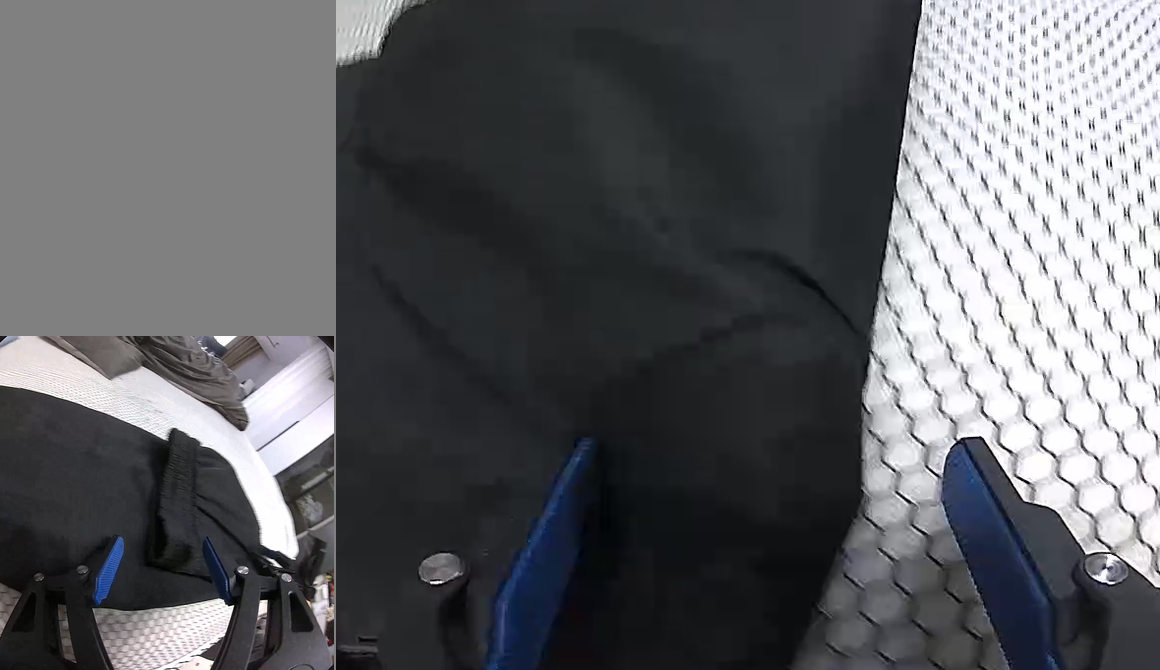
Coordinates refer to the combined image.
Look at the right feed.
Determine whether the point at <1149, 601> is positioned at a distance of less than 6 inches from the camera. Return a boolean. true
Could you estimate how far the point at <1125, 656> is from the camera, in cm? 5.5 centimetres
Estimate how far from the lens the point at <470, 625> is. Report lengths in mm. 67 millimetres
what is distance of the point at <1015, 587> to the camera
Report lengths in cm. 7.8 centimetres
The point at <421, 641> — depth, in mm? 60 millimetres
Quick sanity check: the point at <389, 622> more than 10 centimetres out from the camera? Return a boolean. false
